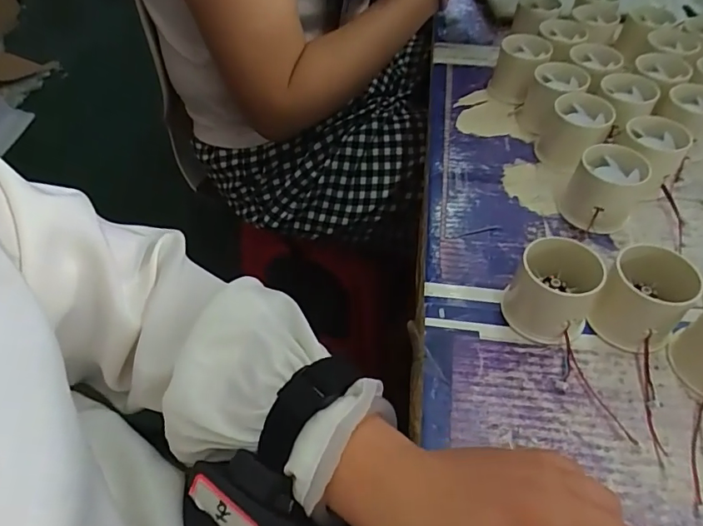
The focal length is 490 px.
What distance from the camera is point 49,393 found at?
205 mm

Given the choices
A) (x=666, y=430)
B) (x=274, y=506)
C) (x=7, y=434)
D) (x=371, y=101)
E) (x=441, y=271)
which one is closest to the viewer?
(x=7, y=434)

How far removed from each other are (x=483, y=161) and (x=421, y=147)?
18.8 centimetres

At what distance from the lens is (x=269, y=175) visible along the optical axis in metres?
0.636

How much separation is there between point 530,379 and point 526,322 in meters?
0.040

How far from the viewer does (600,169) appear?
395mm

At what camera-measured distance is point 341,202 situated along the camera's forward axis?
2.110 feet

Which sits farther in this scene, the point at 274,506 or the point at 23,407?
the point at 274,506

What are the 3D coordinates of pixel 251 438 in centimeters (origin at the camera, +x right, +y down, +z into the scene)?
(-5.4, 9.6, 26.7)

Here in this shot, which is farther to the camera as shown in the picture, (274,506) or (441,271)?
(441,271)

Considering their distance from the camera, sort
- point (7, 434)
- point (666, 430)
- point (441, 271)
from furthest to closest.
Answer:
1. point (441, 271)
2. point (666, 430)
3. point (7, 434)

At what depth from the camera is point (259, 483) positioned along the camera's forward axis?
0.252 meters

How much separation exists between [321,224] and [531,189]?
0.302 meters

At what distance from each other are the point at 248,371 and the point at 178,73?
18.42 inches

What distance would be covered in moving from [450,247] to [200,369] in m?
0.211

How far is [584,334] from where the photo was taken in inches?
13.25

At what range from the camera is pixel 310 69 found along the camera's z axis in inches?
19.60

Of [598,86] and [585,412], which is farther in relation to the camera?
[598,86]

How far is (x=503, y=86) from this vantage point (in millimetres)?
521

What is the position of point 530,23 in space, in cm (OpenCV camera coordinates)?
(21.8, -29.1, 59.4)

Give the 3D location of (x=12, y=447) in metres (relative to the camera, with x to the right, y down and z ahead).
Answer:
(-0.127, 0.069, 0.183)

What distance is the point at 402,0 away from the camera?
1.602ft

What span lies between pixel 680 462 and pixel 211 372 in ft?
0.887
